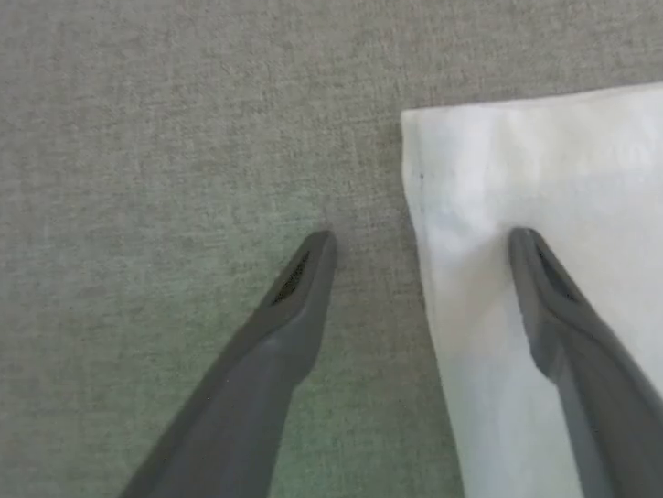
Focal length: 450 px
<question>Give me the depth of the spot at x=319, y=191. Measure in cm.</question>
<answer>around 11.6 centimeters</answer>
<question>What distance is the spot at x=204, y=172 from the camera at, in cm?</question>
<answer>around 12.1 centimeters</answer>
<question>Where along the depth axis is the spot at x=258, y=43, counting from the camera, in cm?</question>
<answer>around 11.6 centimeters</answer>
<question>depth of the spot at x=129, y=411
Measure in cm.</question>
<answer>around 12.5 centimeters</answer>
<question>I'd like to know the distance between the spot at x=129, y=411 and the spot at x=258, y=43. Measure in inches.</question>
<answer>around 3.9 inches</answer>
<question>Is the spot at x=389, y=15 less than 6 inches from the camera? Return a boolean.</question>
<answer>true</answer>
